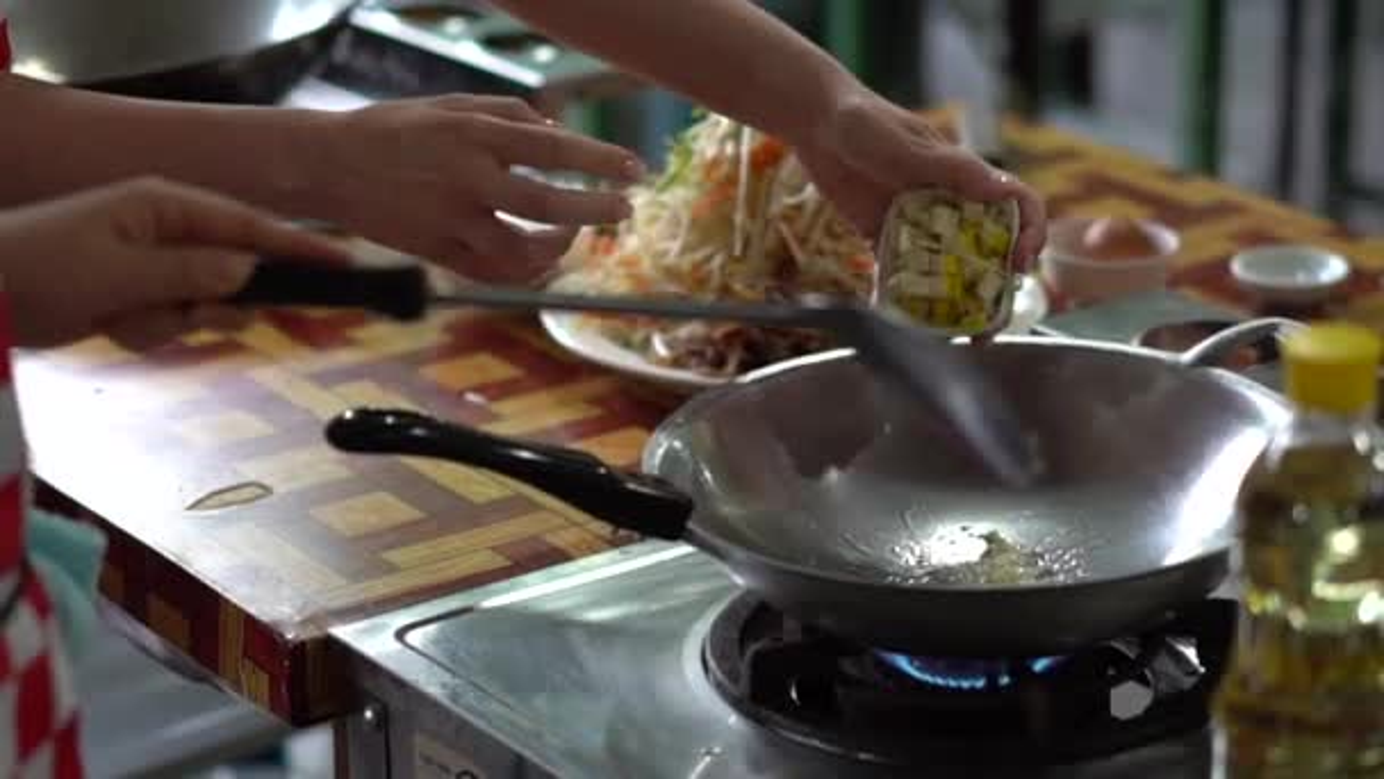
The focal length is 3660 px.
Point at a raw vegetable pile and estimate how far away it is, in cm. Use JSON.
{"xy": [722, 249], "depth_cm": 244.4}
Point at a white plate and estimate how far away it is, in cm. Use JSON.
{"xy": [668, 376], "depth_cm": 231.4}
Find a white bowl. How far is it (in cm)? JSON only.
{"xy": [1105, 272], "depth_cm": 247.2}
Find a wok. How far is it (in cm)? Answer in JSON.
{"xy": [927, 506], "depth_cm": 204.0}
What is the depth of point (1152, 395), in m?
2.026
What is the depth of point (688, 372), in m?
2.334
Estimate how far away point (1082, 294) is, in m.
2.496
